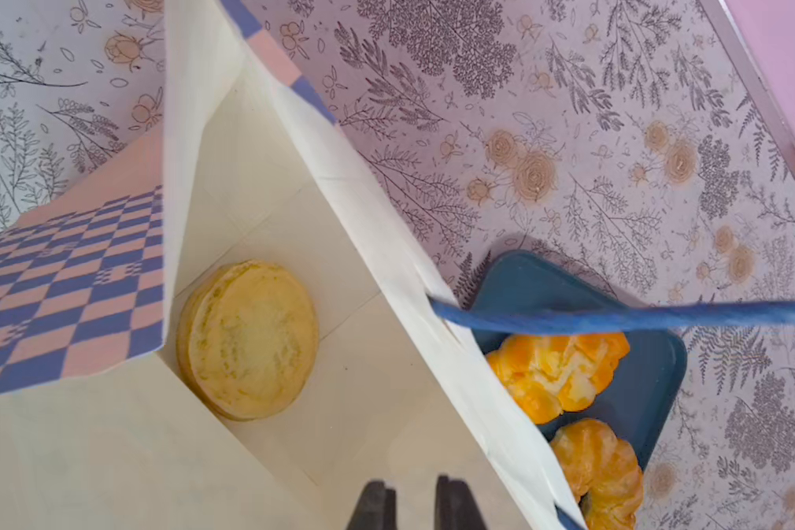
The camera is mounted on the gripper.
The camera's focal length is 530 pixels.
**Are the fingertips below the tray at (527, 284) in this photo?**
yes

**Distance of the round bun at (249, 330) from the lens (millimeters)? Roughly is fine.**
323 millimeters

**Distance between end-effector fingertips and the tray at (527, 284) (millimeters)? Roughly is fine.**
370 millimeters

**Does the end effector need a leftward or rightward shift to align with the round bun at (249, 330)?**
left

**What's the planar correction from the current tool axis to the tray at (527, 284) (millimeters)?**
right: 90 millimeters and down: 179 millimeters

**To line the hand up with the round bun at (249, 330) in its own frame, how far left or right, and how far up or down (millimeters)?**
left: 106 millimeters and down: 125 millimeters

